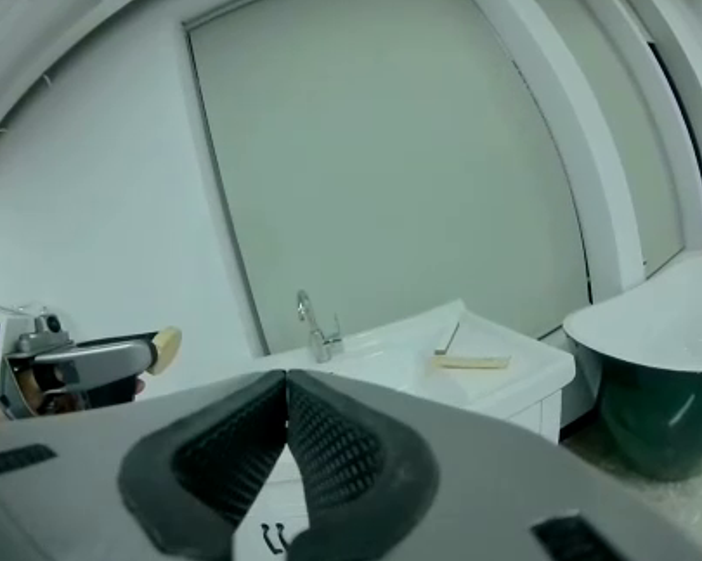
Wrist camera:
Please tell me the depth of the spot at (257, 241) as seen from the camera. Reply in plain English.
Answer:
Looks like 98.3 centimetres.
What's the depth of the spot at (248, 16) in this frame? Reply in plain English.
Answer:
82.2 centimetres from the camera.
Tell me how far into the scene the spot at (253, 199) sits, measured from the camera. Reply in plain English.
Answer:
I'd say 95.9 centimetres.
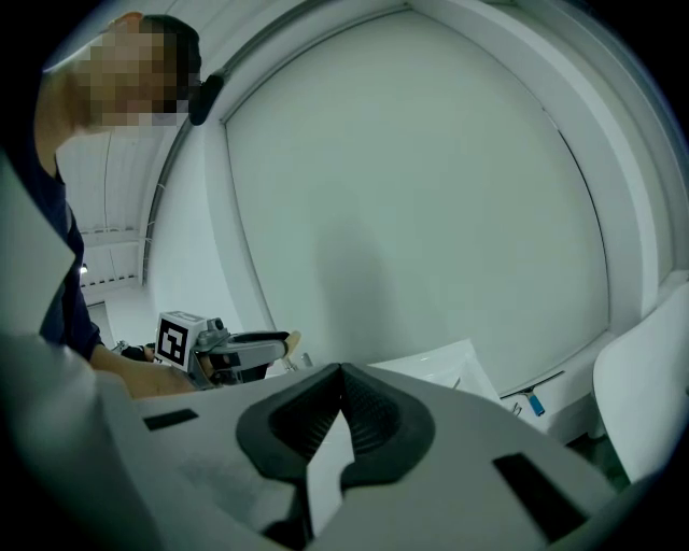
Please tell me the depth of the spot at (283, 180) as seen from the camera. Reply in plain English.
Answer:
Looks like 61.9 centimetres.
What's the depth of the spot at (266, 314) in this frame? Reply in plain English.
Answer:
72.9 centimetres from the camera.
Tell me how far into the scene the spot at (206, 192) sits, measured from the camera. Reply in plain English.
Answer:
I'd say 60.2 centimetres.
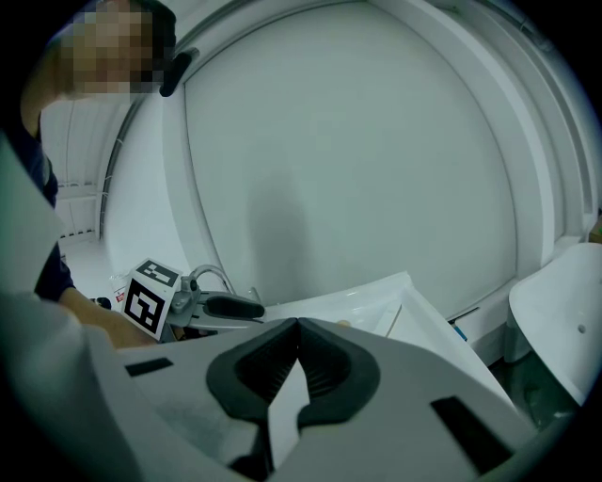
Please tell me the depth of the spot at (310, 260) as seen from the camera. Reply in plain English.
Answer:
Looks like 54.8 centimetres.
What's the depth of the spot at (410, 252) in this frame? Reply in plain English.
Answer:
45.2 centimetres from the camera.
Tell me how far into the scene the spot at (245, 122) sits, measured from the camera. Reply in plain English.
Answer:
I'd say 50.3 centimetres.
